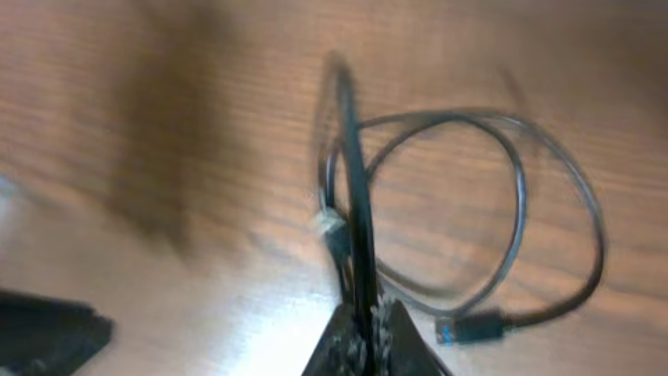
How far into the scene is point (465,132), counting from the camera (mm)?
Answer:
277 millimetres.
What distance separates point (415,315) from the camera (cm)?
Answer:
27.8 centimetres.
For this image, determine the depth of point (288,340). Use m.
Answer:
0.294 metres.
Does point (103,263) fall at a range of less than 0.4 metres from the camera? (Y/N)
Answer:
Y.
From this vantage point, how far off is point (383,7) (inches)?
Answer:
11.4 inches.
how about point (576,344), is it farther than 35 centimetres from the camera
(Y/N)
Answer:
N.
